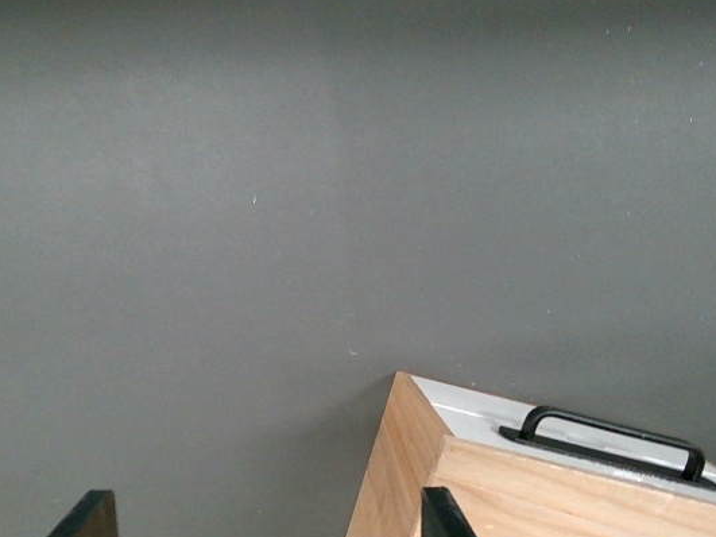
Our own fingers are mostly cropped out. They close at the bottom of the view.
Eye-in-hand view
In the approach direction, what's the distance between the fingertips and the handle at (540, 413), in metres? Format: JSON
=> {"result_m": 0.291}
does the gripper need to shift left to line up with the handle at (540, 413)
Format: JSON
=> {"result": false}
